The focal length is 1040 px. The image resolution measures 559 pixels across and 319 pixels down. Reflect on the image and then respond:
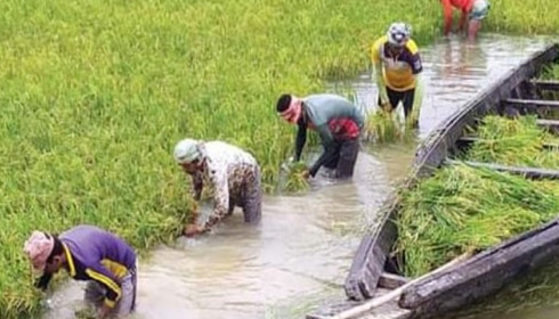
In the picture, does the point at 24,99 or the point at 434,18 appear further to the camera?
the point at 434,18

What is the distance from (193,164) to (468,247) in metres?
1.66

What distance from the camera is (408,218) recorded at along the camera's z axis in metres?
5.45

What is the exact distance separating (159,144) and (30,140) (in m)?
0.89

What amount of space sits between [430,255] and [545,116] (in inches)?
115

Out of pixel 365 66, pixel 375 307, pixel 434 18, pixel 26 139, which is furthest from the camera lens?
pixel 434 18

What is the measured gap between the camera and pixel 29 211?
19.7ft

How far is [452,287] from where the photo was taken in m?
4.51

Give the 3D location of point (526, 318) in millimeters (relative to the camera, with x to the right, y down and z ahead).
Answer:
(1224, 789, 5079)

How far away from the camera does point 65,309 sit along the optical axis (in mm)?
5258

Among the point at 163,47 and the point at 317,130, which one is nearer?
the point at 317,130

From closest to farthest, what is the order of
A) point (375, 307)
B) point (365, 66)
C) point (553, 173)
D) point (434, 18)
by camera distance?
point (375, 307)
point (553, 173)
point (365, 66)
point (434, 18)

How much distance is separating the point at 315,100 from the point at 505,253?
2349 millimetres

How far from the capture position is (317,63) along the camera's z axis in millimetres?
9656

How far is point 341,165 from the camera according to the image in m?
7.05

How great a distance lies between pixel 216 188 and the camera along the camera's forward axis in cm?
589

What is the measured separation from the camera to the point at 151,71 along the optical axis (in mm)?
9121

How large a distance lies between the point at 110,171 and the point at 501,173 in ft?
8.03

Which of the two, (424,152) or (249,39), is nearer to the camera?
(424,152)

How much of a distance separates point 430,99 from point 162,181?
352 cm

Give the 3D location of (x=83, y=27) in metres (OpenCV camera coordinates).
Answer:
(-2.05, -1.38, 10.97)

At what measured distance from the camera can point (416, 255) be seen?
5.13 m

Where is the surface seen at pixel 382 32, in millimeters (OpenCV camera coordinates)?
(1081, -1331, 10836)
